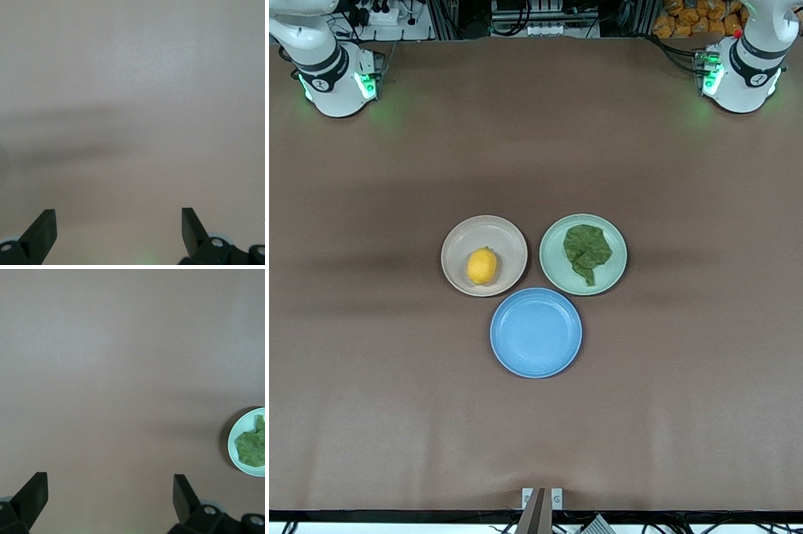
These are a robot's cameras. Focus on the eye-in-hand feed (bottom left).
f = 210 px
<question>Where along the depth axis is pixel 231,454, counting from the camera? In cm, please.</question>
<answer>60.3</answer>
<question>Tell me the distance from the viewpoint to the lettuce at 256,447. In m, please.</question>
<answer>0.604</answer>
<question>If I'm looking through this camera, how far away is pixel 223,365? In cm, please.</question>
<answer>58.3</answer>
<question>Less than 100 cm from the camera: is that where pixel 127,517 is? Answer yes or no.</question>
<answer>Yes.</answer>
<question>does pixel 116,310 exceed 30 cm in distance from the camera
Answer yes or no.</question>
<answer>Yes.</answer>
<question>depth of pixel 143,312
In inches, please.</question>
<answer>22.2</answer>
